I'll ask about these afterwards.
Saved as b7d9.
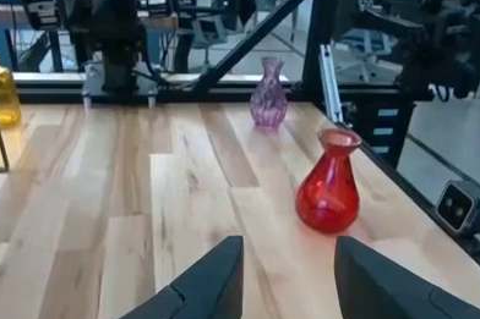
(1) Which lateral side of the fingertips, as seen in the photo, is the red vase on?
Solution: right
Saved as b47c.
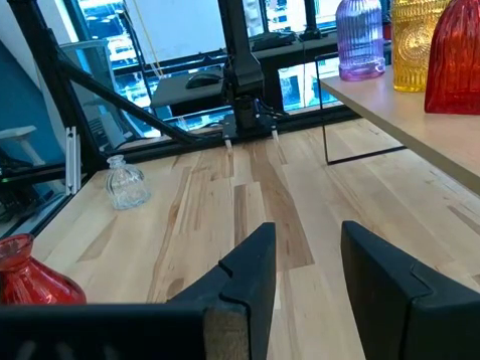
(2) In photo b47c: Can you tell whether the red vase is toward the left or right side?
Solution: right
